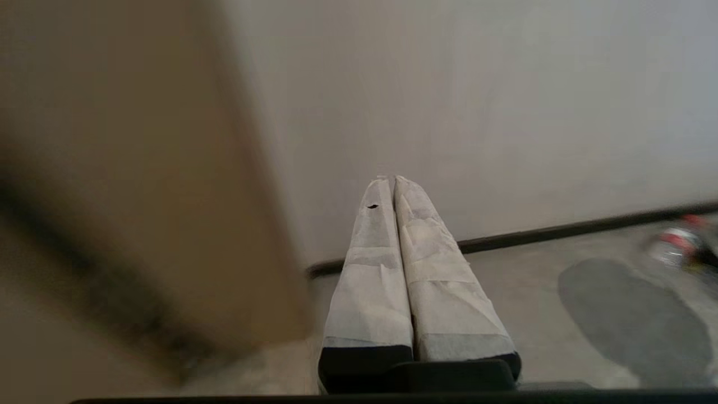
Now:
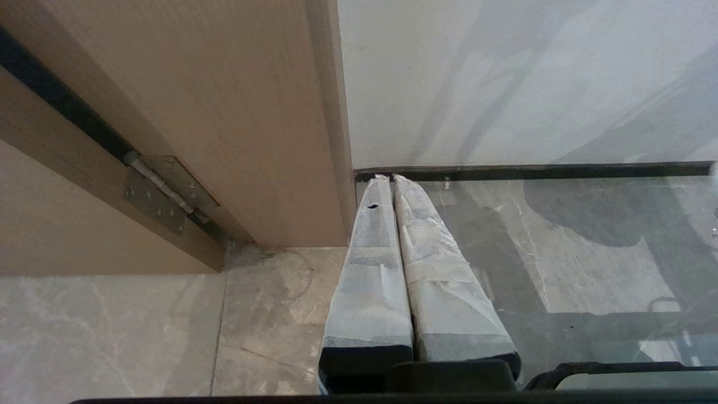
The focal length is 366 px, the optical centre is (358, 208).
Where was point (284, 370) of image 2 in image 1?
out of view
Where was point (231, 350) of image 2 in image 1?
out of view
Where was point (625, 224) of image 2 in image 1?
[603, 291]
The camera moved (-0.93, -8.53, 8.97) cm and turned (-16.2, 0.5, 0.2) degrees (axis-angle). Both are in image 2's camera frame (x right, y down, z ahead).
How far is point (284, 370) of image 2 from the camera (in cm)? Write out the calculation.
In image 1: out of view, so can't triangulate
Depth by eye ~ 65.9 cm
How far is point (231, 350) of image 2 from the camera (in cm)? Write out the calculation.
In image 1: out of view, so can't triangulate
Depth by eye ~ 66.9 cm
